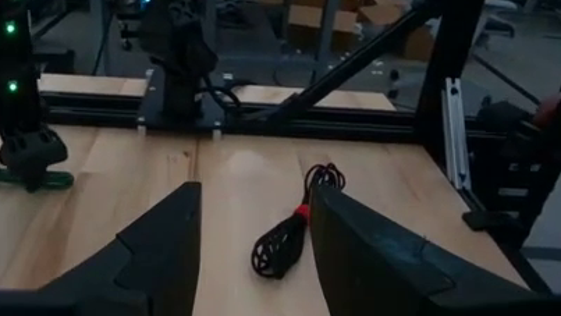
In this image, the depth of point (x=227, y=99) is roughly 28.7 inches.
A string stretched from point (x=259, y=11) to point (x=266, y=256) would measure 132.4 inches.
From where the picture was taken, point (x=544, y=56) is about 160.6 inches away.
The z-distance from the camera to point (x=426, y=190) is 24.2 inches.
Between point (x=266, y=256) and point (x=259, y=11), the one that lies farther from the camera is point (x=259, y=11).
